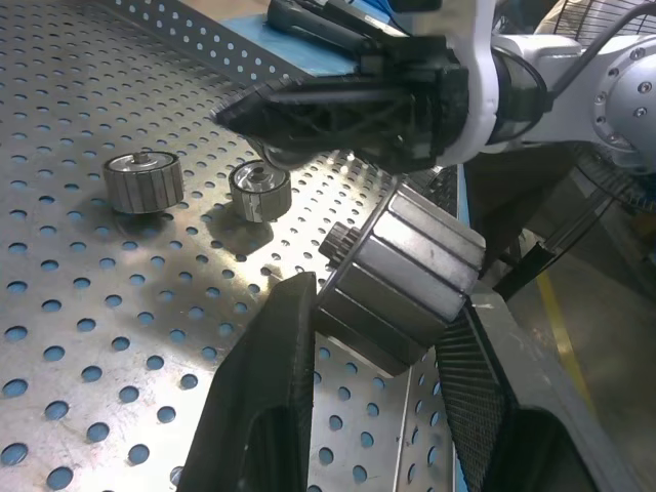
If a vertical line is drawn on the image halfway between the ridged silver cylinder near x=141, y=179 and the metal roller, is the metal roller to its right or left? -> Right.
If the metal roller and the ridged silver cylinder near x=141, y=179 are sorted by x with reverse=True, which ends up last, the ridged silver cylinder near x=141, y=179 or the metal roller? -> The ridged silver cylinder.
